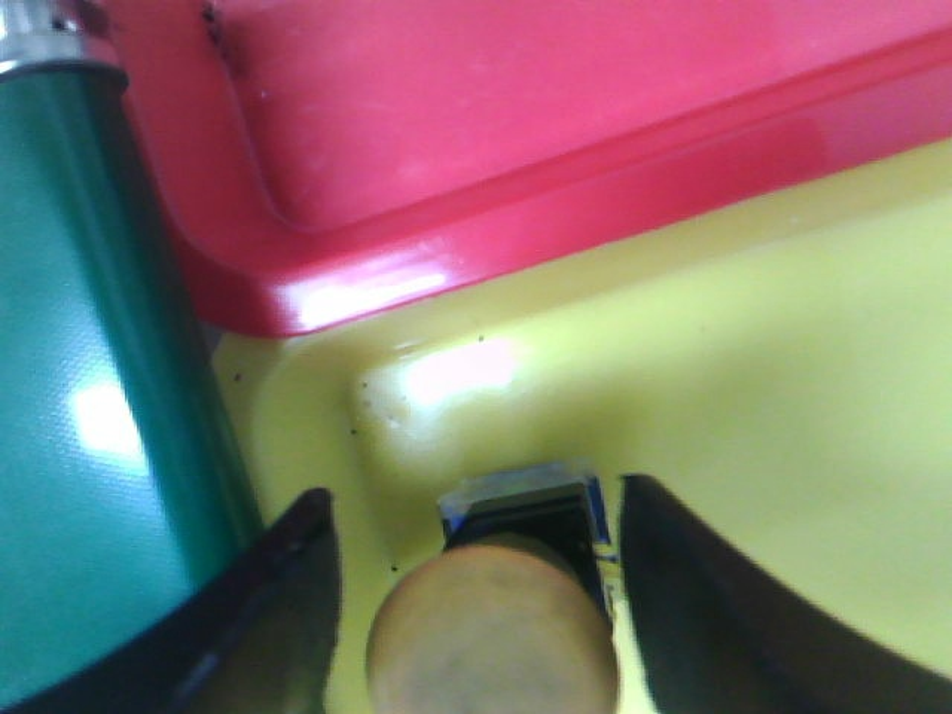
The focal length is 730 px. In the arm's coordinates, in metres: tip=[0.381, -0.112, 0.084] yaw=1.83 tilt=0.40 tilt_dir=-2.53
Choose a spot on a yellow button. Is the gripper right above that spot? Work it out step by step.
Yellow button: pixel (500, 638)
Going straight down, the gripper lands at: (484, 539)
Offset right in the image ≈ 0.003 m
Offset up in the image ≈ -0.012 m
Image right, in the arm's axes = (cos(yaw), sin(yaw)) = (cos(1.83), sin(1.83)) = (-0.256, 0.967)
Image up, in the arm's axes = (-sin(yaw), cos(yaw)) = (-0.967, -0.256)
Move = offset right * image right + offset up * image up = 0.003 * (-0.256, 0.967) + (-0.012) * (-0.967, -0.256) = (0.011, 0.006) m
Target = tip + move = (0.381, -0.112) + (0.011, 0.006) = (0.392, -0.106) m
Length of the move = sqrt(0.011^2 + 0.006^2) = 0.013 m
Lined up (within 0.02 m)? 0.013 < 0.02, so yes
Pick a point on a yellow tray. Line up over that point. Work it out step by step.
Yellow tray: pixel (772, 387)
Going straight down, the gripper lands at: (484, 539)
Offset right in the image ≈ 0.062 m
Offset up in the image ≈ 0.020 m
Image right, in the arm's axes = (cos(yaw), sin(yaw)) = (cos(1.83), sin(1.83)) = (-0.256, 0.967)
Image up, in the arm's axes = (-sin(yaw), cos(yaw)) = (-0.967, -0.256)
Move = offset right * image right + offset up * image up = 0.062 * (-0.256, 0.967) + 0.020 * (-0.967, -0.256) = (-0.035, 0.055) m
Target = tip + move = (0.381, -0.112) + (-0.035, 0.055) = (0.346, -0.057) m
Length of the move = sqrt((-0.035)^2 + 0.055^2) = 0.065 m
Lined up before the move (within 0.02 m)? 0.065 >= 0.02, so no
